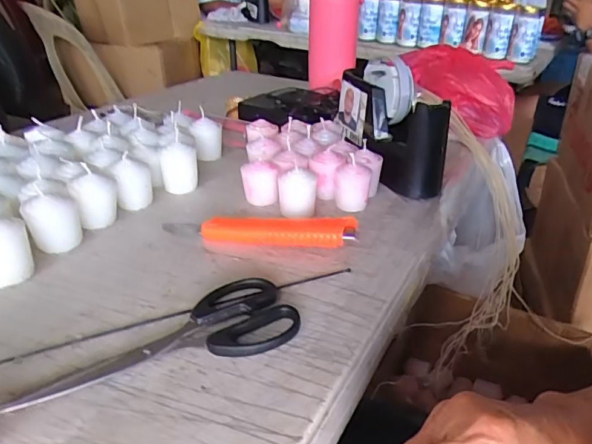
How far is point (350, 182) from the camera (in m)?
0.486
